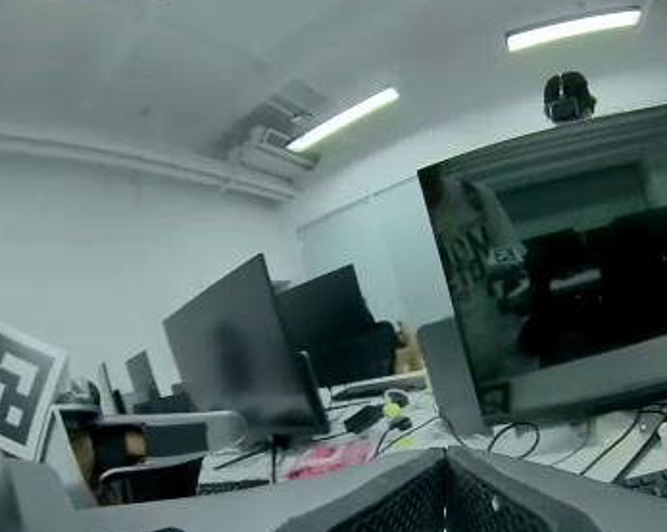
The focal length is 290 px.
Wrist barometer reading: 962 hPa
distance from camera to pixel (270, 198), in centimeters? 401.7
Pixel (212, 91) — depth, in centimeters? 281.4
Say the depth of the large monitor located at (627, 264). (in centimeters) 21.4
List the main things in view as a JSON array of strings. ["monitors", "desk", "cables", "ceiling lights", "chair", "keyboard", "pink item", "black and white marker"]
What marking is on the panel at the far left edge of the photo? A black and white square marker pattern
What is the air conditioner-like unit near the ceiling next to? It is next to a long, lit ceiling light.
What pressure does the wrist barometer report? 962 hPa
